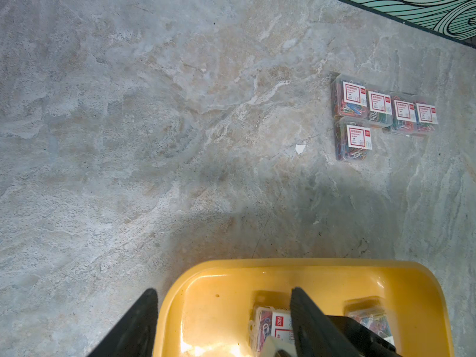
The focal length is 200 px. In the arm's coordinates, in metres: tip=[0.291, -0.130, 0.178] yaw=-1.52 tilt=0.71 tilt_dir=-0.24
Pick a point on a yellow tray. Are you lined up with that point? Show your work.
Yellow tray: pixel (206, 313)
Going straight down, the gripper lands at: (192, 252)
Error right in the picture ≈ 0.018 m
Error up in the picture ≈ -0.065 m
Picture right, in the arm's axes = (cos(yaw), sin(yaw)) = (cos(-1.52), sin(-1.52)) = (0.051, -0.999)
Picture up, in the arm's axes = (-sin(yaw), cos(yaw)) = (0.999, 0.051)
Move = error right * picture right + error up * picture up = 0.018 * (0.051, -0.999) + (-0.065) * (0.999, 0.051) = (-0.064, -0.021) m
New position = tip + move = (0.291, -0.130) + (-0.064, -0.021) = (0.227, -0.151) m
Length of the move = sqrt((-0.064)^2 + (-0.021)^2) = 0.067 m
Lined up (within 0.02 m)? 0.067 >= 0.02, so no
